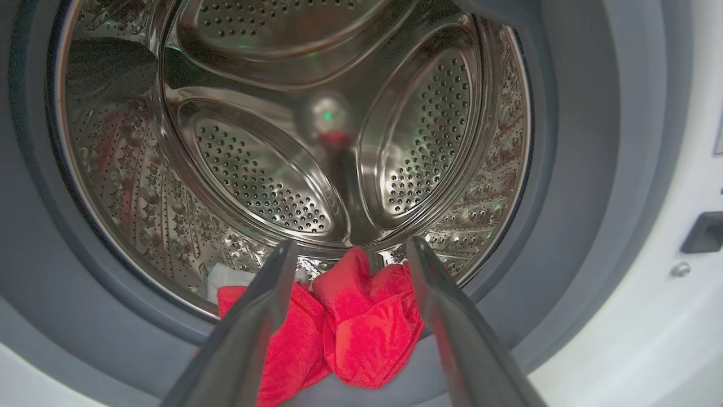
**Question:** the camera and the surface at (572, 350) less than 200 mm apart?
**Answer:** Yes

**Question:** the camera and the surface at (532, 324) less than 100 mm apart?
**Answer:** No

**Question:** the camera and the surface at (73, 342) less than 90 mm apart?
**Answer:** No

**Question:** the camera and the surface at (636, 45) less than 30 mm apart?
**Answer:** No

